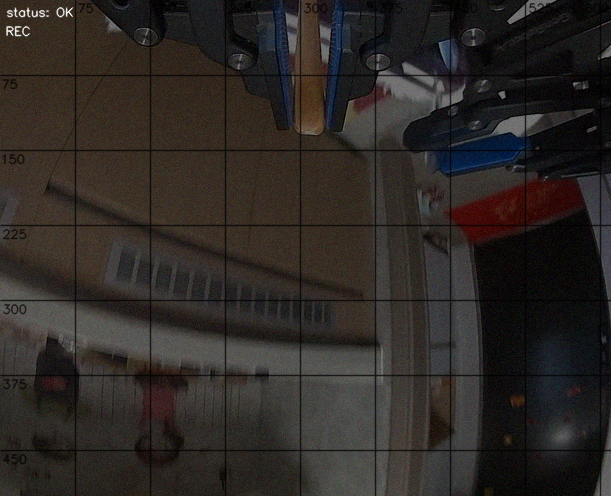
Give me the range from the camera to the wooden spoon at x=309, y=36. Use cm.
10.3 centimetres.
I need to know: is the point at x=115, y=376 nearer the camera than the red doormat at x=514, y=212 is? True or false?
True.
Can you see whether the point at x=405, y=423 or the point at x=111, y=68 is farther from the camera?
The point at x=405, y=423.
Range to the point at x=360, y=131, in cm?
113.9 centimetres.
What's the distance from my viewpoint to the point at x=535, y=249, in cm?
183.9 centimetres.
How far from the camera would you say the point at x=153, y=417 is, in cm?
92.0 centimetres.
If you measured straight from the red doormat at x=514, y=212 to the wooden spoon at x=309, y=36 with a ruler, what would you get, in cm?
211.7 centimetres.
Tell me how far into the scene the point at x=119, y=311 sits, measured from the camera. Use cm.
45.8 centimetres.
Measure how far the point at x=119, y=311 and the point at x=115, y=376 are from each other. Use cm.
62.9 centimetres.
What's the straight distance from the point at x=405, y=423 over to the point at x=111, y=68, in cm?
119.5 centimetres.
